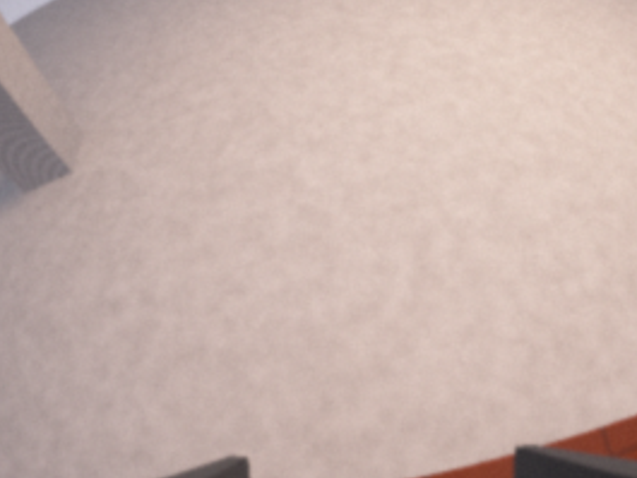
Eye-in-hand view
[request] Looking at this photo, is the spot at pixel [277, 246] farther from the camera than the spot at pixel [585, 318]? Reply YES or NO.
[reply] YES
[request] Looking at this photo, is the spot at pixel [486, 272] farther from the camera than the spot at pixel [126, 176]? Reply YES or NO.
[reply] NO
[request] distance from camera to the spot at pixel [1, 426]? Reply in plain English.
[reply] Roughly 103.6 cm.
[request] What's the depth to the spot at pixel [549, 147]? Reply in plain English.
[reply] That's 125.7 cm.
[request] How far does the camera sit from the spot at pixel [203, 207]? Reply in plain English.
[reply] That's 132.5 cm.
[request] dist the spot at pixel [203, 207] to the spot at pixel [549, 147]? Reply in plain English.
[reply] About 110.6 cm.
